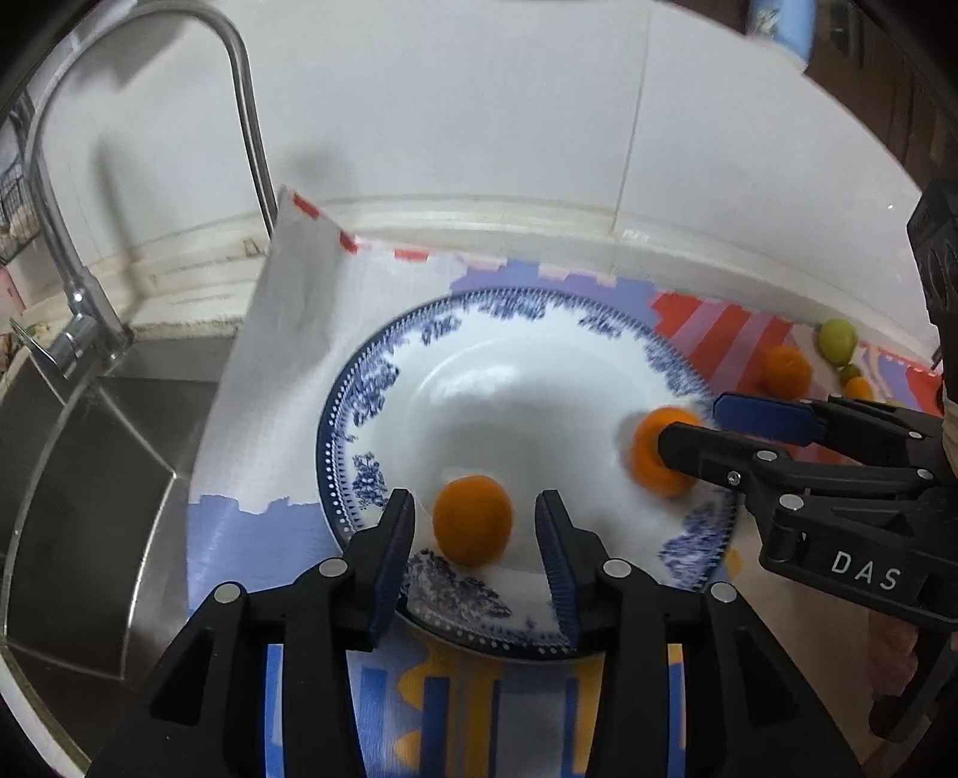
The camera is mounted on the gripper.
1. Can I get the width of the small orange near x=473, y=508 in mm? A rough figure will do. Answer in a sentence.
Measured across, the small orange near x=473, y=508 comes to 30 mm.
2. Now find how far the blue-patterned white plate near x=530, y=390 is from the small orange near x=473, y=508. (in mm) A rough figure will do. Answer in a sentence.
The actual distance between the small orange near x=473, y=508 and the blue-patterned white plate near x=530, y=390 is close to 89 mm.
